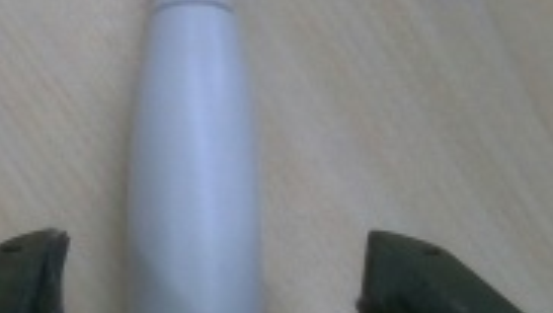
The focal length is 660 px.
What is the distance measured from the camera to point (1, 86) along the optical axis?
0.132 metres

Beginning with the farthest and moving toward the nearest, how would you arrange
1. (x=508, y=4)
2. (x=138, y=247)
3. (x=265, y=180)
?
(x=508, y=4), (x=265, y=180), (x=138, y=247)

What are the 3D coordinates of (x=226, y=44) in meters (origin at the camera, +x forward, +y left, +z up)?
(0.134, 0.010, 0.022)

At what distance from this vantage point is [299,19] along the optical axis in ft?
0.500

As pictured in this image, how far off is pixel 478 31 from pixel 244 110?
2.47 inches

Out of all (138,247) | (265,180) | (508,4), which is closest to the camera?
(138,247)

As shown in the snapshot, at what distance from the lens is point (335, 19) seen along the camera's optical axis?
15.5 centimetres

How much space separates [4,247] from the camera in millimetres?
88

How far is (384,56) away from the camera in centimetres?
15.6

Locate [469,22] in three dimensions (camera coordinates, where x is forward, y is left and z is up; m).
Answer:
(0.164, -0.042, 0.029)

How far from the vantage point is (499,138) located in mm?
161

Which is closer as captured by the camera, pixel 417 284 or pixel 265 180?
pixel 417 284

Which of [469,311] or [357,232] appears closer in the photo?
[469,311]

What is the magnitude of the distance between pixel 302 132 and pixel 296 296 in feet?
0.116

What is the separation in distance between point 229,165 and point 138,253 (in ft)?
0.078

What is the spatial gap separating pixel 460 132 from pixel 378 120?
0.063 feet

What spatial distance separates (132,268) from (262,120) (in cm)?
4.4

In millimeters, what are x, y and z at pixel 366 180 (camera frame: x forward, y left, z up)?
(150, -19, -6)

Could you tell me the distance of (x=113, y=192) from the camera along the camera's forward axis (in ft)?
0.440

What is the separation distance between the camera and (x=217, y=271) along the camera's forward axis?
0.391 feet

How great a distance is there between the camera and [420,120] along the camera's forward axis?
0.156m

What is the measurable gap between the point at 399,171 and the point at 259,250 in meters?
0.040
